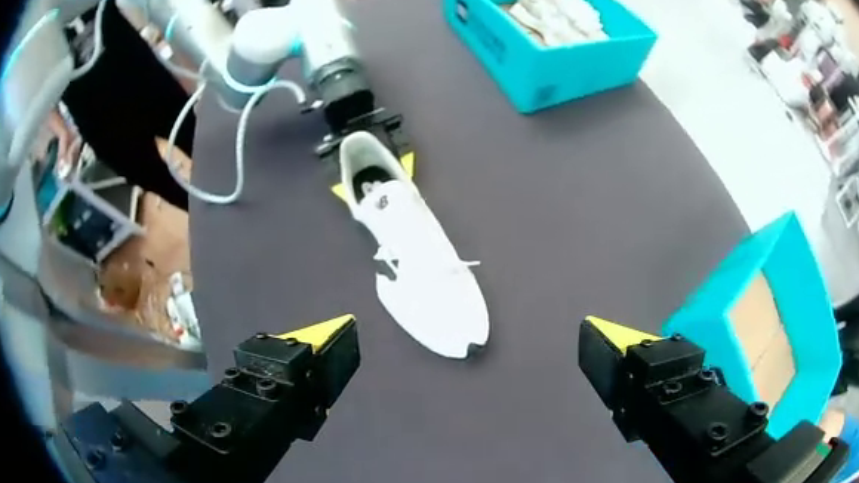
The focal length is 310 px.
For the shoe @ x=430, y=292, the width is 9.1 centimetres.
